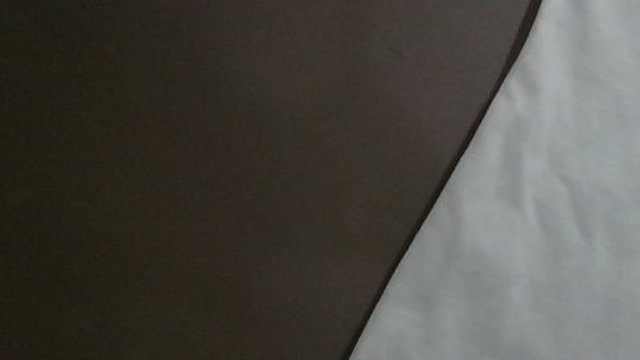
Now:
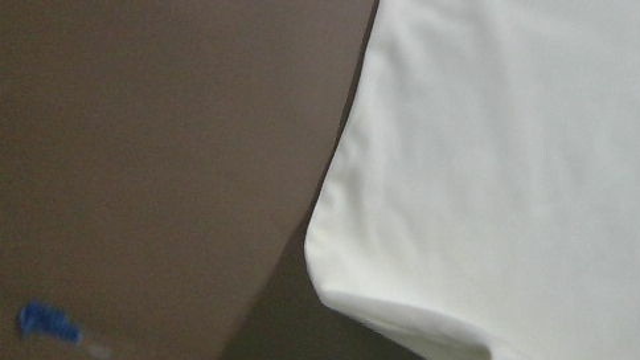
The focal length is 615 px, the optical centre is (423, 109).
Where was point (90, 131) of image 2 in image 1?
[129, 255]
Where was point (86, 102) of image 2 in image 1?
[127, 216]
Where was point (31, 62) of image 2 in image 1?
[59, 161]
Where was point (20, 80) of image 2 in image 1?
[43, 184]
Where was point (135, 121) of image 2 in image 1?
[188, 242]
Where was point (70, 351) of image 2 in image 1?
out of view
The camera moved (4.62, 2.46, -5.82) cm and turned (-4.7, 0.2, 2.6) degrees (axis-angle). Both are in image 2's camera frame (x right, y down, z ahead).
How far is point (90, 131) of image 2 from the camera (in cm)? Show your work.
In image 1: (129, 255)
Lens distortion: small
With the camera's turn undone = (129, 255) rotated by (4.7, -0.2, -2.6) degrees = (137, 216)
Shift in y = 216 − 131 = 85 px
Pixels from centre = 216 − 109 = 107 px
Depth = (focal length × move down − pixels from centre × move ahead) ÷ shift = (615 × 2.46 − 107 × (-5.82)) ÷ 85 = (1512.9 − (-622.74)) ÷ 85 = 2135.64 ÷ 85 = 25.1 cm
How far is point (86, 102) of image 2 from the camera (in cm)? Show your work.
In image 1: (127, 216)
Lens distortion: small
With the camera's turn undone = (127, 216) rotated by (4.7, -0.2, -2.6) degrees = (132, 178)
Shift in y = 178 − 102 = 76 px
Pixels from centre = 178 − 109 = 69 px
Depth = (focal length × move down − pixels from centre × move ahead) ÷ shift = (615 × 2.46 − 69 × (-5.82)) ÷ 76 = (1512.9 − (-401.58)) ÷ 76 = 1914.48 ÷ 76 = 25.2 cm
